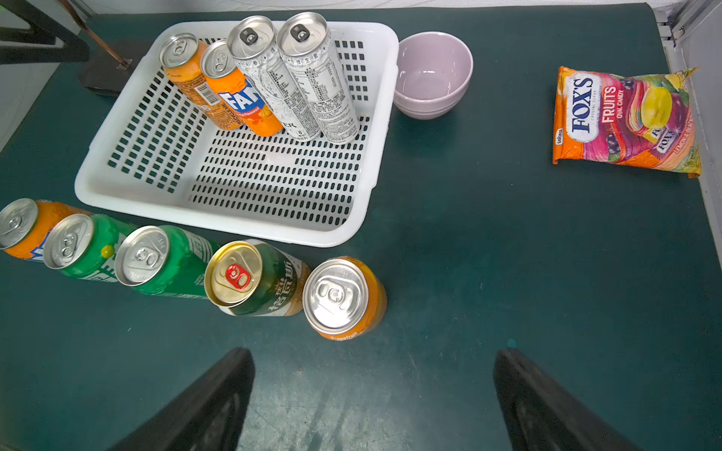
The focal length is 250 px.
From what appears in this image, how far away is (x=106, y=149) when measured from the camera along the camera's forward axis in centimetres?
31.0

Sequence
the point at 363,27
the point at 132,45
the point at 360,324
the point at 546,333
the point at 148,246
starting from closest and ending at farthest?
the point at 360,324 < the point at 148,246 < the point at 546,333 < the point at 363,27 < the point at 132,45

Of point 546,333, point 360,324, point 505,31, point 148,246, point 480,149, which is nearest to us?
point 360,324

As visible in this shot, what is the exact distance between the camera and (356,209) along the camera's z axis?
23.9cm

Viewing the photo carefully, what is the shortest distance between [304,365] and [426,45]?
43.4cm

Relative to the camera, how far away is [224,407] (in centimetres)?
8.0

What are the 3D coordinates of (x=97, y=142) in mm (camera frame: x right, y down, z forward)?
(-328, -88, 306)

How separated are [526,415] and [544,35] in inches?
21.20

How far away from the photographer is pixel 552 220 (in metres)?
0.319

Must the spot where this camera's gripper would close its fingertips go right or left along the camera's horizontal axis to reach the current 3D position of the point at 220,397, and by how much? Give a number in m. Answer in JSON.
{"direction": "left", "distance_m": 0.045}

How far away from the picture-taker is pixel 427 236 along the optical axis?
0.332m

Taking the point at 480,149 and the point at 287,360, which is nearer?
the point at 287,360

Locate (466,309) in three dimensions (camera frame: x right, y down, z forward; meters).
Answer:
(0.116, 0.098, 0.298)

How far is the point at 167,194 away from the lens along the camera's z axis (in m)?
0.376

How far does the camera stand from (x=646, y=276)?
11.29 inches

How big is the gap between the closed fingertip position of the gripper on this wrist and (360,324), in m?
0.111

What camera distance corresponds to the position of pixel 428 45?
36.6 cm

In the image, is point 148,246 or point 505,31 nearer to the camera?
point 148,246

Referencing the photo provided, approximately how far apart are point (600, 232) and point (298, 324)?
0.385 meters

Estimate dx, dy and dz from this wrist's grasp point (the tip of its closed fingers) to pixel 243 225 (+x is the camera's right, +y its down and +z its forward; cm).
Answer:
(-12.3, -4.6, 15.3)

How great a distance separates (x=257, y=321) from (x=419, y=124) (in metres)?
0.347

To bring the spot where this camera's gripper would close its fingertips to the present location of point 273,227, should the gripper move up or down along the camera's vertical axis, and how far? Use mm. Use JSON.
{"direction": "up", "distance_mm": 44}

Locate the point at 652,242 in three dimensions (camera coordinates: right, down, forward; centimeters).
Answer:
(33.5, 2.4, 29.7)

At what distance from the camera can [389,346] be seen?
0.296 m

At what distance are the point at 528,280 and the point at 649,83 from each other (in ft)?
0.947

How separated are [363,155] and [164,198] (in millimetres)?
299
